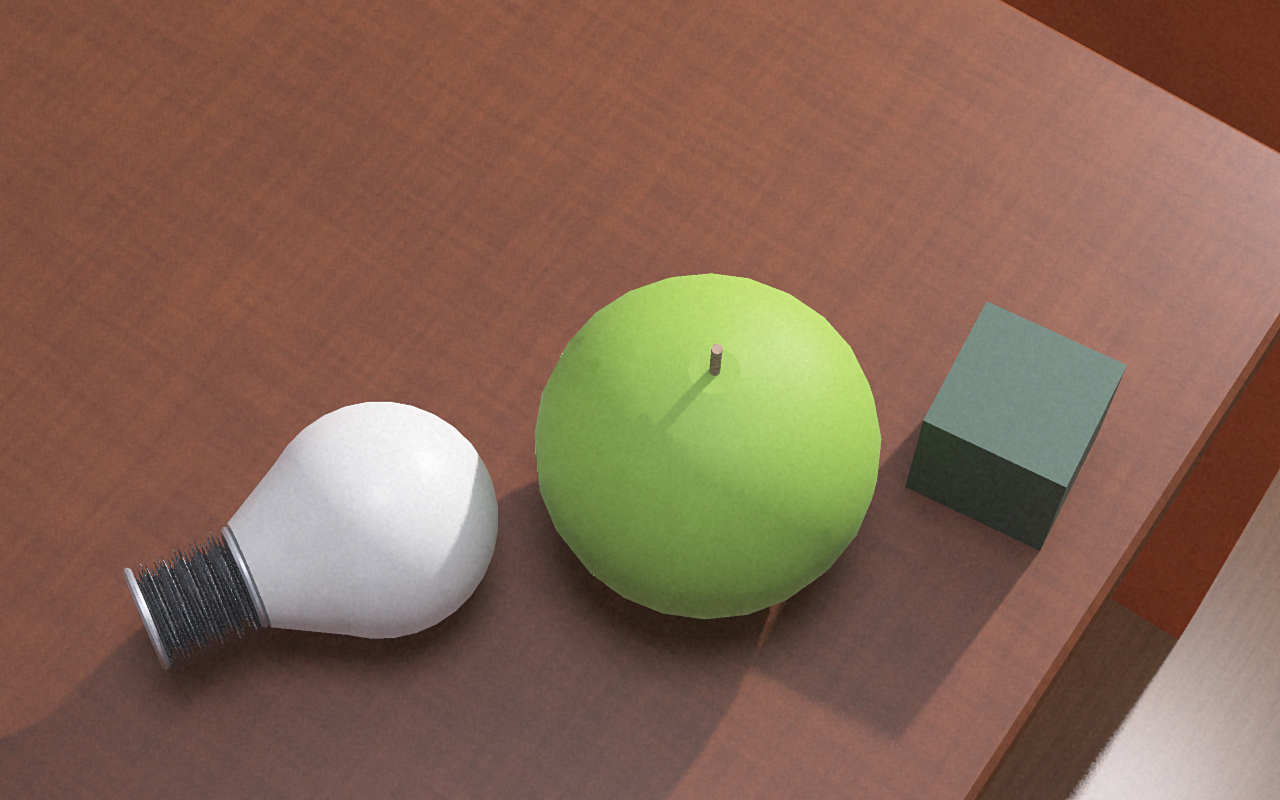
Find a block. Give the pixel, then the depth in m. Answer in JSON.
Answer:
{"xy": [1013, 425], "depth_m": 0.570}

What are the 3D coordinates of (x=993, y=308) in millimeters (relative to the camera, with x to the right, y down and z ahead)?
(85, -22, 584)

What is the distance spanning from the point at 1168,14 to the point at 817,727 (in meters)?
0.54

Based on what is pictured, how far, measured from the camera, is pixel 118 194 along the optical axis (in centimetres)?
63.7

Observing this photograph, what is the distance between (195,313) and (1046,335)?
0.21m

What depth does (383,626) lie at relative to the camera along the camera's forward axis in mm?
552

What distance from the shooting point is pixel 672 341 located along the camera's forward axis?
1.764ft

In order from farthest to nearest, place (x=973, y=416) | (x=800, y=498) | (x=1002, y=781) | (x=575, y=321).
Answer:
(x=1002, y=781) → (x=575, y=321) → (x=973, y=416) → (x=800, y=498)

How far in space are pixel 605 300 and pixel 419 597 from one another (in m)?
0.11

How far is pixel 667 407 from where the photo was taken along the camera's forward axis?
53.0 centimetres

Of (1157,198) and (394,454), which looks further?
(1157,198)

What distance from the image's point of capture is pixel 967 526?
59.8 centimetres

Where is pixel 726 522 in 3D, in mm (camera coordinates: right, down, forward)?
(19, 27, 530)

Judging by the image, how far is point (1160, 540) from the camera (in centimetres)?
137.2

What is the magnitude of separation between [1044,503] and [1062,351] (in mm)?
37

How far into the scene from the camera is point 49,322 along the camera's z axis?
61.9cm

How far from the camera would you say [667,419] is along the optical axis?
529 millimetres

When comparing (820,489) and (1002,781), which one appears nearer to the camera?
(820,489)
